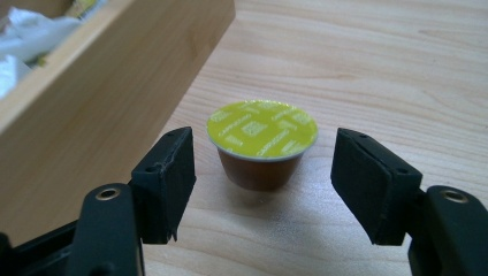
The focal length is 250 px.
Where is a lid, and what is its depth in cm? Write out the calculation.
Location: (262, 130)
Opposite edges: (207, 130), (317, 130)
Size in pixels = 317 - 207 = 110 px
Real size ≈ 3.9 cm
Depth = focal length × real size / size in pixels = 250 × 3.9 / 110 = 8.9 cm
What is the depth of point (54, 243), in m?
0.06
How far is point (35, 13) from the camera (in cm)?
13.9
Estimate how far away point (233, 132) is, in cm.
8.9
